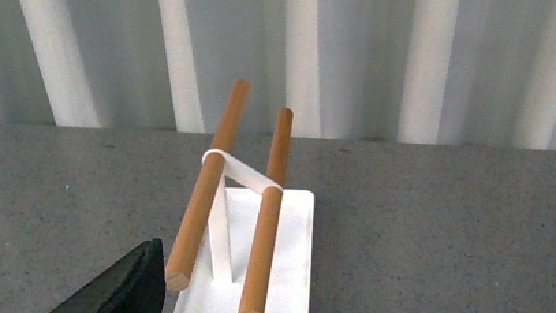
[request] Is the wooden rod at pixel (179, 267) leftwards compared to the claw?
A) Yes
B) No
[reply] A
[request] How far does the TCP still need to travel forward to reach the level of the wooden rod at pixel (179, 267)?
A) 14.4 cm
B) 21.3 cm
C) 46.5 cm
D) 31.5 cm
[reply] A
